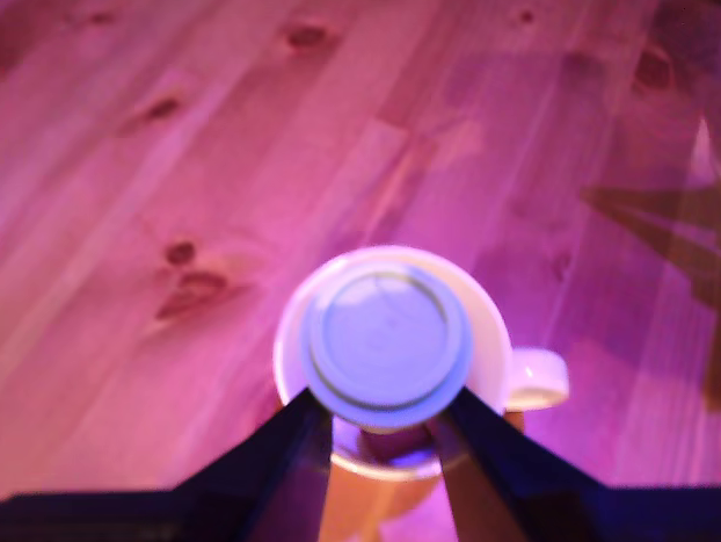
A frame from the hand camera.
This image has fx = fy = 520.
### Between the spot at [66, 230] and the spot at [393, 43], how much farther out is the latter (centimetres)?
6.4 centimeters.

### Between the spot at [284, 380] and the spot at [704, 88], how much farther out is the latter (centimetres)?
16.2 centimeters.

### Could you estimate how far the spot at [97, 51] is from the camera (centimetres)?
35.5 centimeters.

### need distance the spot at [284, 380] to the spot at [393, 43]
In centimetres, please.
26.8 centimeters.

